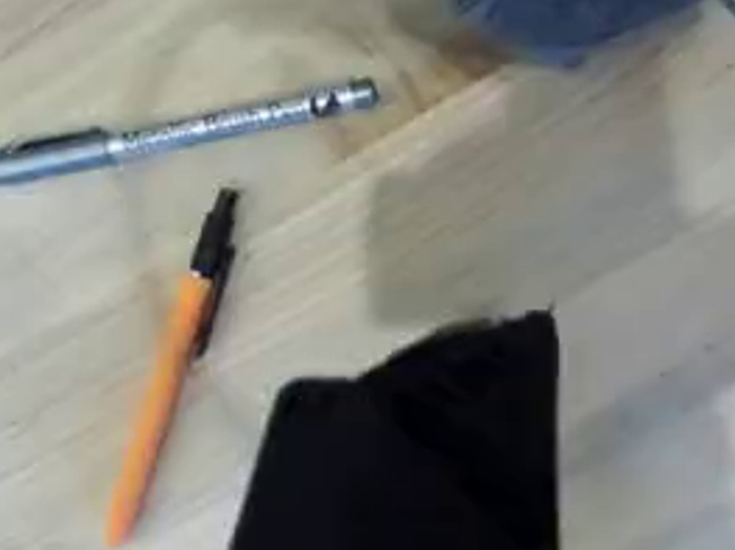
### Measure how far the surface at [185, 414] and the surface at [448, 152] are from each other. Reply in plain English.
Somewhere around 5.7in.

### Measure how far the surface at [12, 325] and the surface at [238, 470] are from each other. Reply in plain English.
Somewhere around 3.9in.

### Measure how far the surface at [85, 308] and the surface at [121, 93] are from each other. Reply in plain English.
Somewhere around 3.2in.

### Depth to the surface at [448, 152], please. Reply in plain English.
The surface at [448, 152] sits about 15.4in away.

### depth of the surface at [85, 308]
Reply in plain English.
About 16.2in.

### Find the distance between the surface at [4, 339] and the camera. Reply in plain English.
Estimated at 16.3in.

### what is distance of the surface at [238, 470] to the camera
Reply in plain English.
About 16.4in from the camera.

